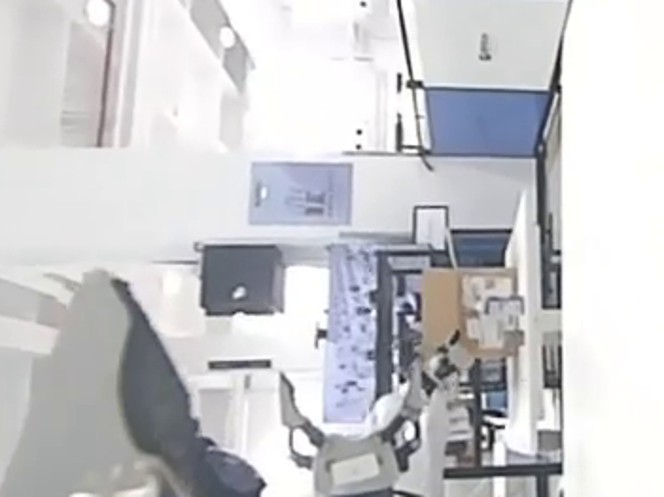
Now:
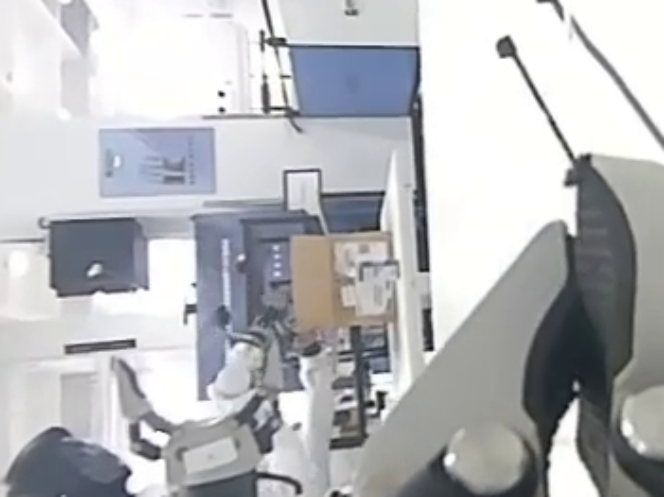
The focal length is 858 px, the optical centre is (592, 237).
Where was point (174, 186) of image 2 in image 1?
[314, 217]
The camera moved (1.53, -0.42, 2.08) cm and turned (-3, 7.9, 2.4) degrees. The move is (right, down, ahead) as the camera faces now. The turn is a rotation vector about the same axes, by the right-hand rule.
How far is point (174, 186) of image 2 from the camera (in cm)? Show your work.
Same point in image 1: (314, 217)
Lens distortion: too large to triangulate
Depth ≈ 510.1 cm
